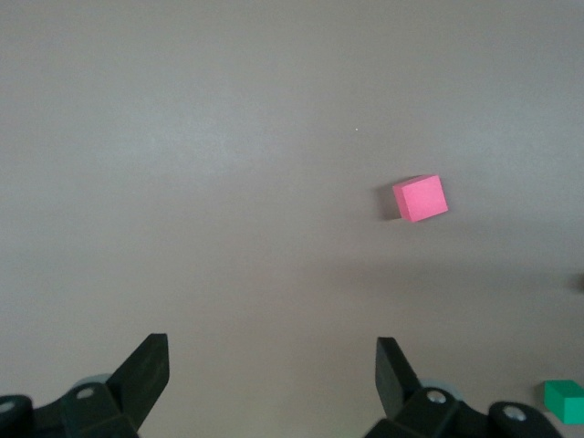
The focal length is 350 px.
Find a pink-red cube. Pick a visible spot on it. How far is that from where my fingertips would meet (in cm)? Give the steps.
Where the fingertips would meet: at (272, 356), depth ≈ 16.4 cm
Pink-red cube: at (421, 198), depth ≈ 55.0 cm
Forward = object depth - fingertip depth = 55.0 - 16.4 = 38.6 cm
Right of the fingertips ≈ 20.7 cm
Down from the fingertips ≈ -10.0 cm
Straight-line distance = √(forward² + right² + down²) = √(38.6² + 20.7² + (-10.0)²) = 44.9 cm
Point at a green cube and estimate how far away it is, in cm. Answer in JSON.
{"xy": [564, 394], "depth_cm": 61.4}
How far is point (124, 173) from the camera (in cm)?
62.1
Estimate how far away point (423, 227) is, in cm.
61.6
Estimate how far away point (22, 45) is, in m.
0.60
